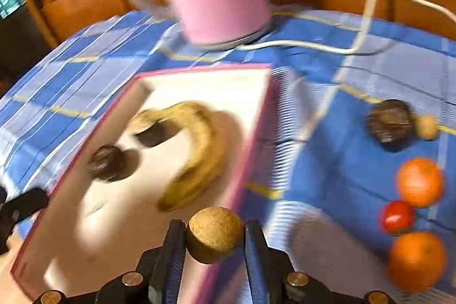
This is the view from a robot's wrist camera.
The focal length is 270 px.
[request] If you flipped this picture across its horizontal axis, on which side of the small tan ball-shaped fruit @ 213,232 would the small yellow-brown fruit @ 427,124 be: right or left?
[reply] right
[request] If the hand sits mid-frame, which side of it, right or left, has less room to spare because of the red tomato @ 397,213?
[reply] right
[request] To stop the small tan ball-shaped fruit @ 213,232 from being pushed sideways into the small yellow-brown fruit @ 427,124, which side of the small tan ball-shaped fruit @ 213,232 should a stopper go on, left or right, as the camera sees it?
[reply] right
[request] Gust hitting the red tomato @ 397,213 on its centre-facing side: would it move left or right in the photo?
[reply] right
